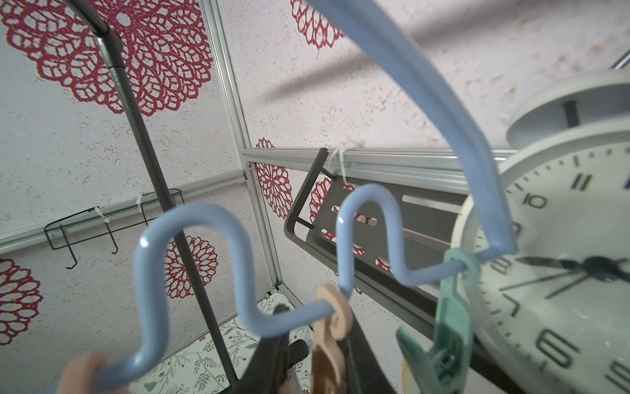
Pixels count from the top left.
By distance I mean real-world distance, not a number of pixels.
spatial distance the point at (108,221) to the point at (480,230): 670 millimetres.
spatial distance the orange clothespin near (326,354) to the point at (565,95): 134 millimetres.
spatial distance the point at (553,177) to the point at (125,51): 728 millimetres.
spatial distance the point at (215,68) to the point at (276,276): 636 millimetres.
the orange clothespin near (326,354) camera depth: 69 millimetres.
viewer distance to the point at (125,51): 498 millimetres.
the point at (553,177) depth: 98 millimetres.
